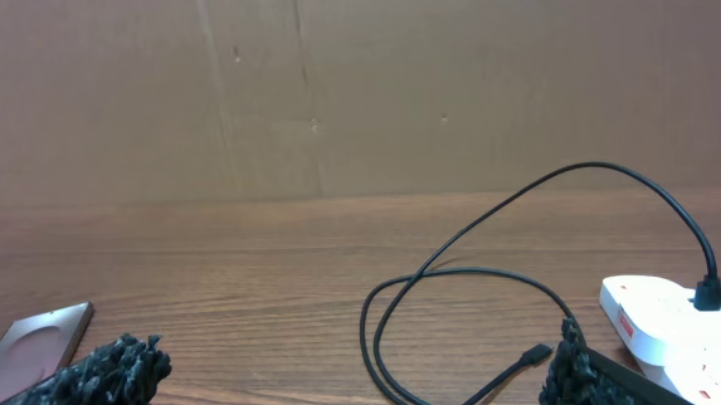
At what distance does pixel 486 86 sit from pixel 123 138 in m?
0.581

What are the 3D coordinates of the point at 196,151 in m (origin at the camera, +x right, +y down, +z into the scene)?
(-0.268, -0.083, 0.665)

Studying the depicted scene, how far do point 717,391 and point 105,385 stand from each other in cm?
33.2

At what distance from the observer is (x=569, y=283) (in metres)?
0.400

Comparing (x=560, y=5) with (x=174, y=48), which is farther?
(x=174, y=48)

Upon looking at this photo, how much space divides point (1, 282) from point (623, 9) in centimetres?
85.6

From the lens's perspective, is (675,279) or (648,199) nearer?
(675,279)

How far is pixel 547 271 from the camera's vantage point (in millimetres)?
420

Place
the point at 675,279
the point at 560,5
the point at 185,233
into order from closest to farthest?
the point at 675,279 → the point at 560,5 → the point at 185,233

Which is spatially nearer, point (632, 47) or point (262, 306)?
point (262, 306)

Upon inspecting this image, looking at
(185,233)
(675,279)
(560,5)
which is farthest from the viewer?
(185,233)

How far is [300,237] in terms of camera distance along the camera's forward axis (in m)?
0.545

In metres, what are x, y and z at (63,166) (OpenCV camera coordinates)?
(-0.529, -0.064, 0.715)

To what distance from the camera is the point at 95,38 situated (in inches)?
24.18

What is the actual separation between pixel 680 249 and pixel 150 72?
73.3 centimetres

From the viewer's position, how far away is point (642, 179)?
0.311 m

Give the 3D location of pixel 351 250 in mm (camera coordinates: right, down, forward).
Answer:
(-11, 59, 497)

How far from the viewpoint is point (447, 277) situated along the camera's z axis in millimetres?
428

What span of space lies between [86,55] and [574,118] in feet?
2.399

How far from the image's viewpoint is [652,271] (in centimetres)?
40.3

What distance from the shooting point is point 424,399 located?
29.6cm

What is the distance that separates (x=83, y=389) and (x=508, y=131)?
0.589m

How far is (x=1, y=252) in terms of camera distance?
596 mm
